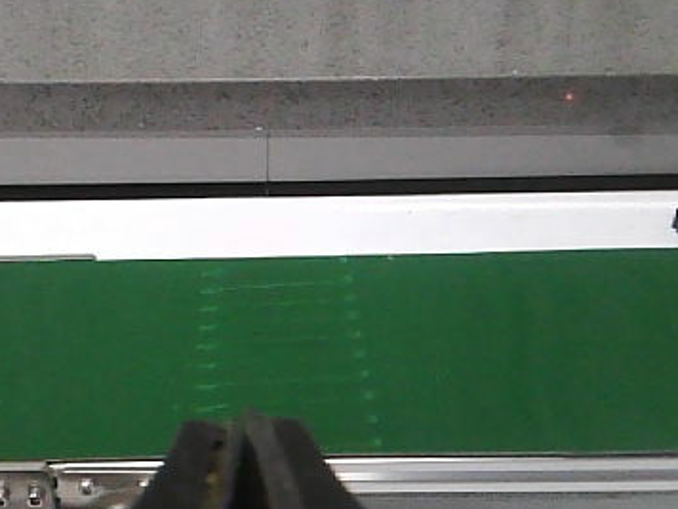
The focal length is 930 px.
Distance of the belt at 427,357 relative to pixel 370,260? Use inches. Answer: Approximately 3.3 in.
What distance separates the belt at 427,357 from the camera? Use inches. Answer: Approximately 17.7 in.
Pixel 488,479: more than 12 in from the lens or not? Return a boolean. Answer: True
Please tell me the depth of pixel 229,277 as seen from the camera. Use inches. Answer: Approximately 19.6 in.
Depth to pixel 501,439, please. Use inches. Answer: Approximately 16.0 in.
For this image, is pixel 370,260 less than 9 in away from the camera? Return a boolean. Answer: False
